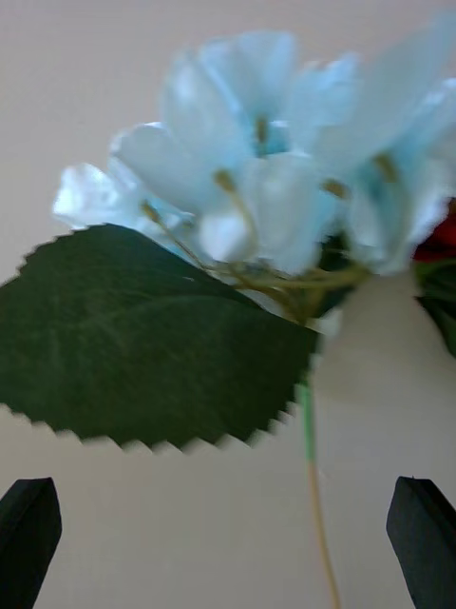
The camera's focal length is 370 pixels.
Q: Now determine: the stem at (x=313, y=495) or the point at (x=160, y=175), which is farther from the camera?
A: The stem at (x=313, y=495).
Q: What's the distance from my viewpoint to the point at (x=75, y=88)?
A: 191 mm.
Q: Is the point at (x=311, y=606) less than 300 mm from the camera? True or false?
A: True.
